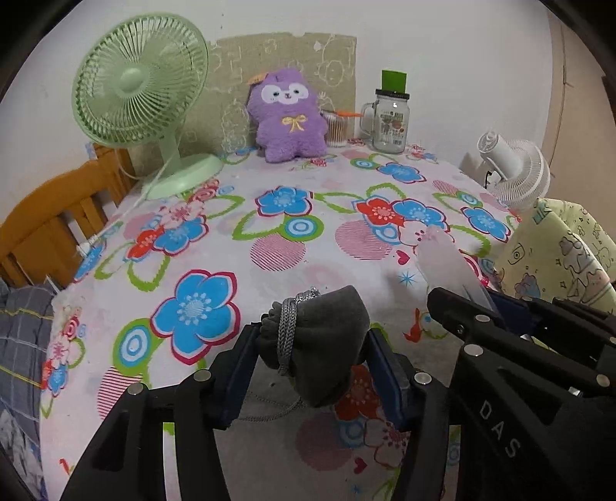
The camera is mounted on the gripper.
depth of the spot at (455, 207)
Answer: 28.9 cm
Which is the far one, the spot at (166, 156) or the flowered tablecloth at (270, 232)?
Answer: the spot at (166, 156)
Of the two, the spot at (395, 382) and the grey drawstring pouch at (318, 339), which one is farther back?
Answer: the grey drawstring pouch at (318, 339)
